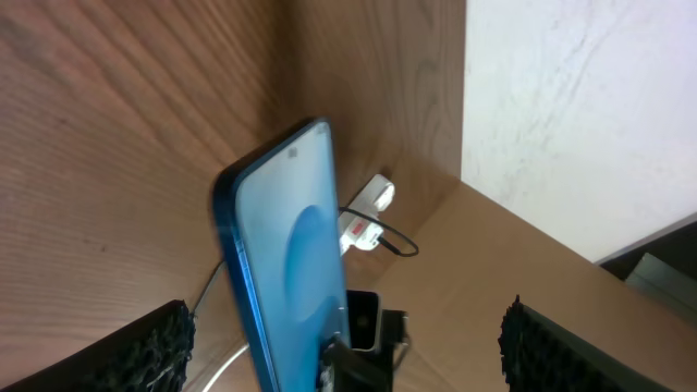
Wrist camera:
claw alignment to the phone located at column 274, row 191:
24 millimetres to the left, 22 millimetres up
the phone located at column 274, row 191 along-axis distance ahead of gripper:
36 millimetres
